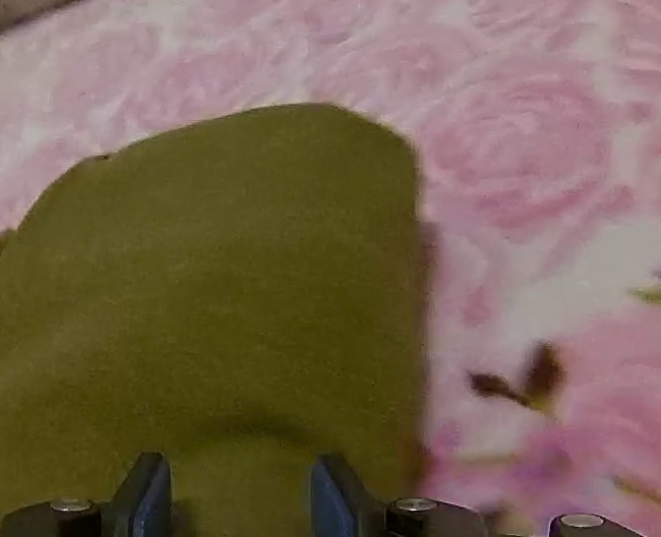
The additional distance from the camera to pixel (565, 154), beyond pixel (343, 237), is 9.6 centimetres.
The picture puts pixel (367, 292) at a depth of 19.1 centimetres.
In camera coordinates, pixel (348, 428) has a depth of 16.7 centimetres.
Looking through the camera, pixel (168, 13) is about 57.7 centimetres away.
